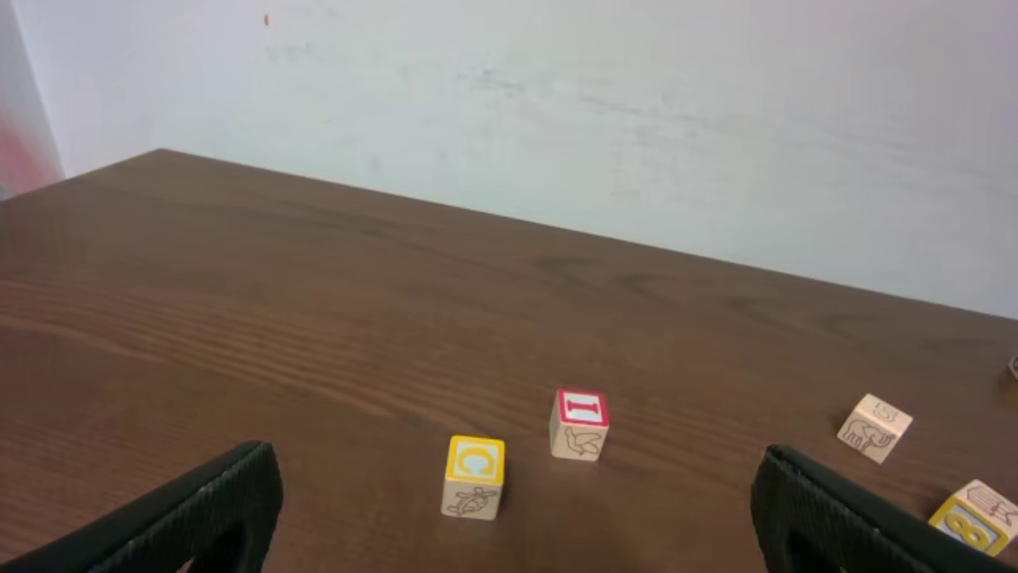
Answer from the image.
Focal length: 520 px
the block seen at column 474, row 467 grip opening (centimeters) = 2.9
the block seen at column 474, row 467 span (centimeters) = 4.1
